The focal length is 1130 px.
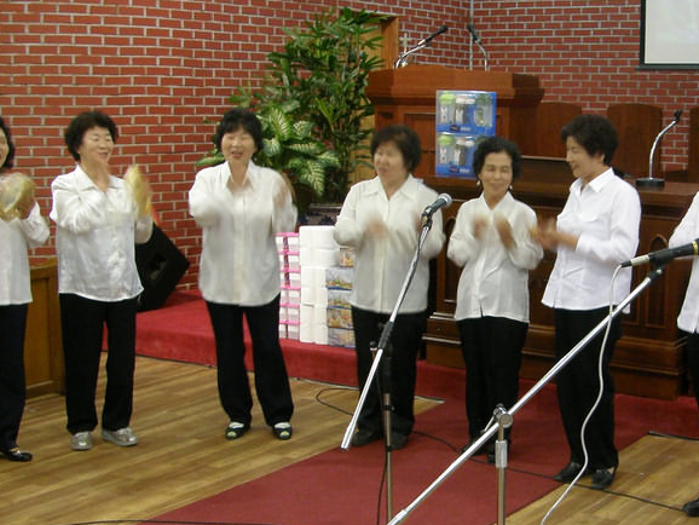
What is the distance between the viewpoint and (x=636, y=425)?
5.69 m

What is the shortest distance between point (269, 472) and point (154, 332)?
105 inches

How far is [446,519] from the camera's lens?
178 inches

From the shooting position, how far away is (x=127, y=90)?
843 cm

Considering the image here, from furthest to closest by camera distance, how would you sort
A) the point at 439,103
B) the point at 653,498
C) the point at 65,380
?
1. the point at 439,103
2. the point at 65,380
3. the point at 653,498

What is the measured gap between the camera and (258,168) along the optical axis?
18.4 ft

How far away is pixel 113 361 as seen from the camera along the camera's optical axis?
5611mm

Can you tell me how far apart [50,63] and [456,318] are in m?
4.25

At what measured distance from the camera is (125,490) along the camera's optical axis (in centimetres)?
499

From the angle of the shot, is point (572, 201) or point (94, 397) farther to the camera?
point (94, 397)

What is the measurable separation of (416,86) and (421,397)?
2027 mm

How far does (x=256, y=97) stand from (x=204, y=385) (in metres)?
2.77

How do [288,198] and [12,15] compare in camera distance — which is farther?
[12,15]

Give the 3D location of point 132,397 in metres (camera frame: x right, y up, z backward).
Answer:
(-1.11, -0.70, -5.96)

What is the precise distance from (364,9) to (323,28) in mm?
1721

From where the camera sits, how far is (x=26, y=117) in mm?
8111

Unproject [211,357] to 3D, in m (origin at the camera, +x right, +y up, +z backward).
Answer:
(-0.88, -0.61, -7.35)

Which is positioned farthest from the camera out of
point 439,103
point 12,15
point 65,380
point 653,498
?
point 12,15

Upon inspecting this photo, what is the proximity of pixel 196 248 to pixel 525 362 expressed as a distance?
11.5 ft

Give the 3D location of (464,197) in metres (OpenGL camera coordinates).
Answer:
(0.65, 0.36, -6.31)

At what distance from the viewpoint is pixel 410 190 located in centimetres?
534

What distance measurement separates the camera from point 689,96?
10417 mm

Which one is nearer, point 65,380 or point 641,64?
point 65,380
